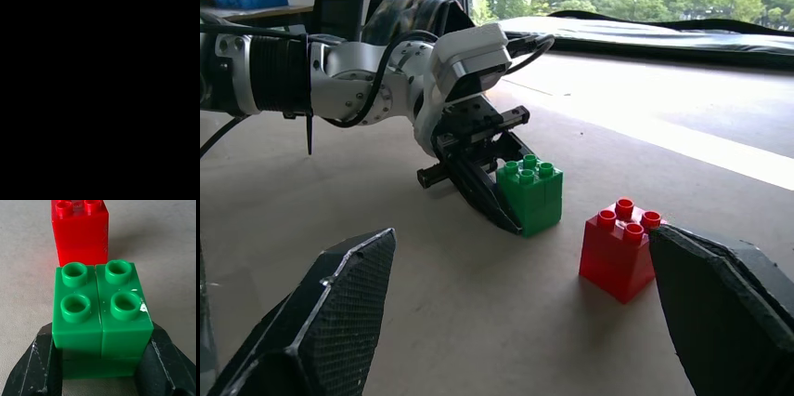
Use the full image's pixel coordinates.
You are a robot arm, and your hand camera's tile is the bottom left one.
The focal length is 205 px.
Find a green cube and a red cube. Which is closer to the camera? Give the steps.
Green cube: at (99, 310), depth ≈ 7.2 cm
Red cube: at (81, 225), depth ≈ 11.3 cm
Depths: 7.2 < 11.3
Answer: green cube
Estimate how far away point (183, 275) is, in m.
0.128
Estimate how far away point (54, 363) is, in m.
0.070
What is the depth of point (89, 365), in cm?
8.2
